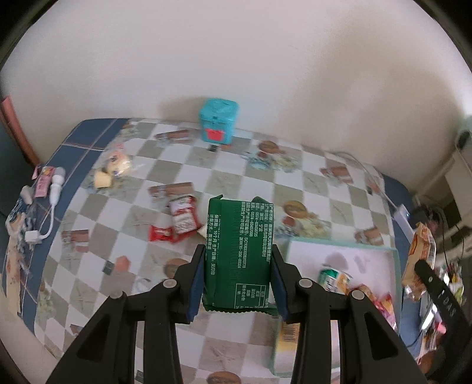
Q1. If a loop walks image rows from top to bottom, which of the green foil snack packet located at (239, 257) or the teal cube-shaped toy does it hit first? Format: JSON
A1. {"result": "the teal cube-shaped toy"}

Q2. With fake shallow focus locked on the nearest part of the scene, which of the teal cube-shaped toy or the green foil snack packet located at (239, 257) would look crisper? Format: JSON
A2. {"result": "the green foil snack packet"}

